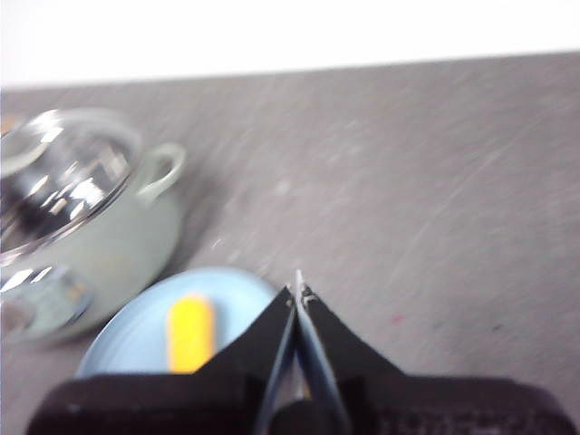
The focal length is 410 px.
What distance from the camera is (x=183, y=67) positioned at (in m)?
0.828

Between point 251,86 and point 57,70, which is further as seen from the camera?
point 57,70

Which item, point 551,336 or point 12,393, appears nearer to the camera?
point 551,336

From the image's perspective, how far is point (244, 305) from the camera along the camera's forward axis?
0.423 metres

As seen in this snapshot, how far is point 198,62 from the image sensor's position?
2.670 feet

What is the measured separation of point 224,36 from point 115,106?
246mm

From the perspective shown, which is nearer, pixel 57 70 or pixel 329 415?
pixel 329 415

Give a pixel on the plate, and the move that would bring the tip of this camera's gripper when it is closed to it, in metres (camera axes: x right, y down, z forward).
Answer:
[127, 340], offset (-0.171, 0.099, 0.279)

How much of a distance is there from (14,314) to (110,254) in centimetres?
9.2

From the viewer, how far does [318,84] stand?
727 millimetres

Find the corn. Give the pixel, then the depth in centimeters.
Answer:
[191, 331], 37.6 centimeters

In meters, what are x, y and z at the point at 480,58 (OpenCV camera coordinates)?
(0.313, -0.270, 0.701)

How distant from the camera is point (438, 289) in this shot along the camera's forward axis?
1.339 ft

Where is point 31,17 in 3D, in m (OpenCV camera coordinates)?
(-0.520, -0.389, 0.796)

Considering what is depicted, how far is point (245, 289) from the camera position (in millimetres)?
428

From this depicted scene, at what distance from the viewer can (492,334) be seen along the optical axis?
0.368 meters

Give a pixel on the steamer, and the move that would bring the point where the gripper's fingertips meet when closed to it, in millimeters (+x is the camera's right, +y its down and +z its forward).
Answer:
(100, 227), offset (-177, -16, 236)

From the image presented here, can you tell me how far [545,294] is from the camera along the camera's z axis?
0.385m

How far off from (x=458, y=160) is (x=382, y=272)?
20.4 cm

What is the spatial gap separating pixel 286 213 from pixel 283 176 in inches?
2.93
